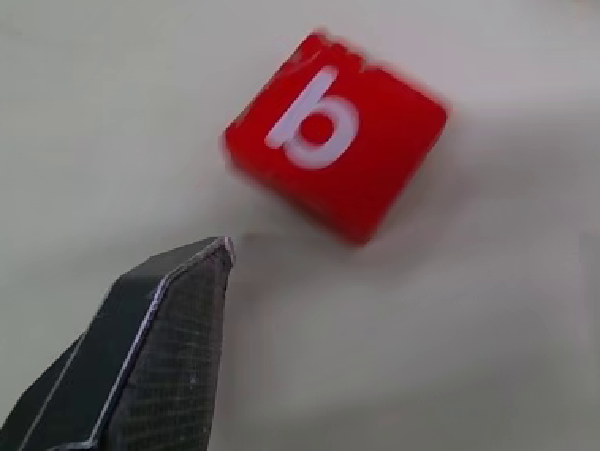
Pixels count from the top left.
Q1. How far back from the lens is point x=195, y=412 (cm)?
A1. I'd estimate 8.2 centimeters.

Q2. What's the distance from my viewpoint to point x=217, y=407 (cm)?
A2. 9.9 centimeters.

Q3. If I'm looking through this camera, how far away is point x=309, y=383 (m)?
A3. 0.102 meters.

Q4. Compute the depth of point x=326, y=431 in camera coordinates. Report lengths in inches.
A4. Approximately 3.9 inches.

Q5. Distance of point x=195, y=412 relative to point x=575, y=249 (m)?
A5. Estimated: 0.070 meters.

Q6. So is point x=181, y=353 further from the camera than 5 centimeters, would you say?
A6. Yes

